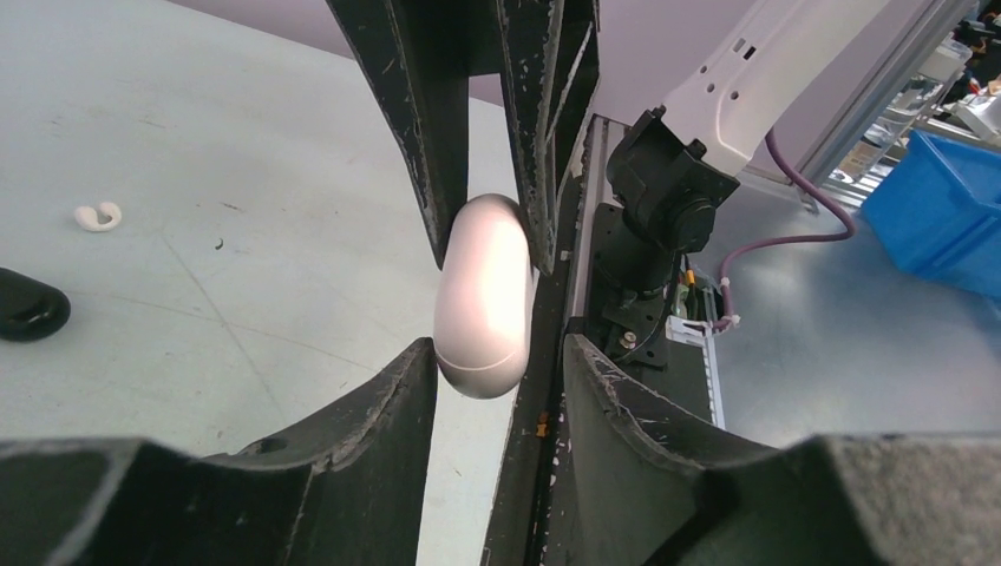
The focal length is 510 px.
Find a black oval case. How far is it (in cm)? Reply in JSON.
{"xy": [30, 309], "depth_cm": 30.0}
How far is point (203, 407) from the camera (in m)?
0.306
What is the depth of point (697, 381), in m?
0.406
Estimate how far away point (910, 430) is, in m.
0.427
